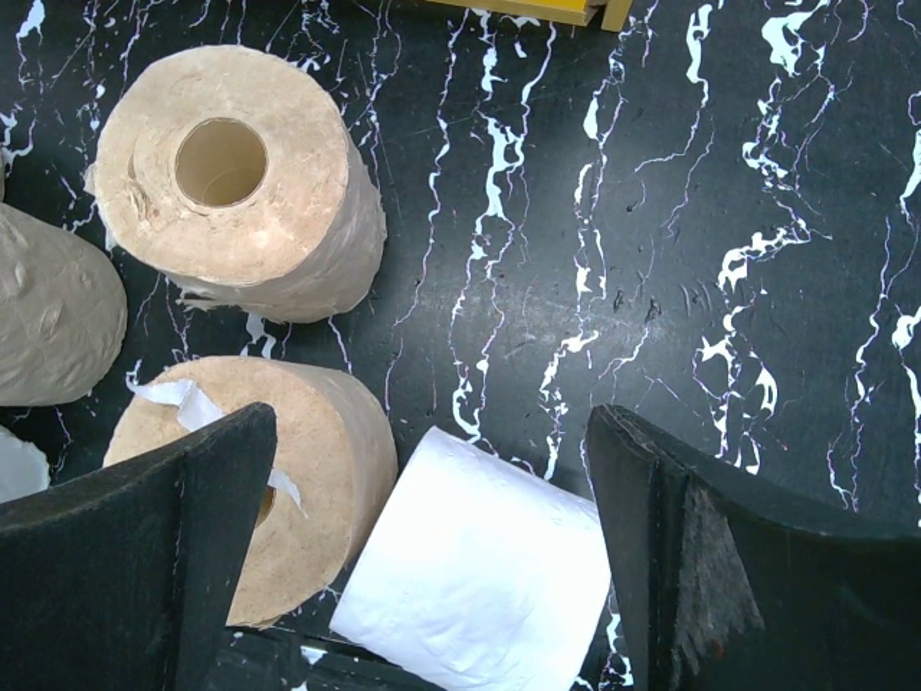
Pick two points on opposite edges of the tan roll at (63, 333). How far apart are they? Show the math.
Real size ~ 9.8 cm
Opposite edges: (63, 231), (63, 402)
Size in pixels = 402 - 231 = 171 px
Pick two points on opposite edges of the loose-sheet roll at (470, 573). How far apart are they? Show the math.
Real size ~ 9.9 cm
Opposite edges: (375, 527), (593, 632)
Size in pixels = sqrt((593 - 375)**2 + (632 - 527)**2) = 242 px
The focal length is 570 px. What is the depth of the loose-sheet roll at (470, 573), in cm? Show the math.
Distance from the camera = focal length * real size / size in pixels = 570 * 9.9 / 242 = 23.3 cm
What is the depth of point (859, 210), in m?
0.338
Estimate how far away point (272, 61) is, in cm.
24.7
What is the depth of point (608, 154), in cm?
34.6
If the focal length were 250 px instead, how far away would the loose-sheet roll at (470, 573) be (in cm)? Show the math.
Distance from the camera = focal length * real size / size in pixels = 250 * 9.9 / 242 = 10.2 cm
